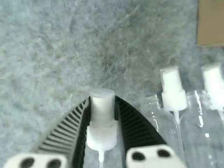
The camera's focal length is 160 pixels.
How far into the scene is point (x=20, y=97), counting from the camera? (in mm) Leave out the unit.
174
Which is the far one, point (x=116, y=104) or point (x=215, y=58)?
point (x=215, y=58)
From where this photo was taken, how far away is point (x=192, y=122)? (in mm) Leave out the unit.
173
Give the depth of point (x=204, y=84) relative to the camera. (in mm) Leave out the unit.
169
